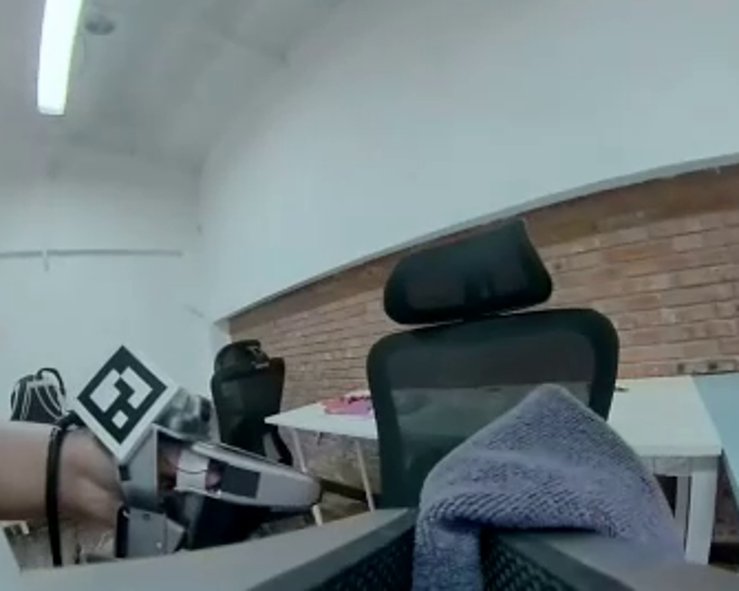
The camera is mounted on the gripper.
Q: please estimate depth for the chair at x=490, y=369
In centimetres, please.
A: ~54.2cm
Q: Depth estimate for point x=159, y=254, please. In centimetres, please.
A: ~316.5cm
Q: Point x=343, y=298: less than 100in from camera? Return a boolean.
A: true
